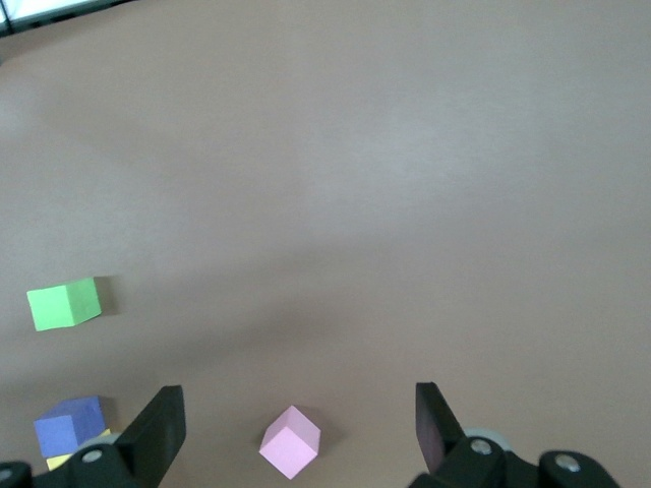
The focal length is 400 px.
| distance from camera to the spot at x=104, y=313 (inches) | 24 |
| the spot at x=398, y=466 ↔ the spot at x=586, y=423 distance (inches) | 12 |
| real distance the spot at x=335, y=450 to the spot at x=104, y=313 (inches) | 17 |
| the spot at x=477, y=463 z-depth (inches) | 4 |
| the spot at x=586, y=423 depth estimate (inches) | 23 |
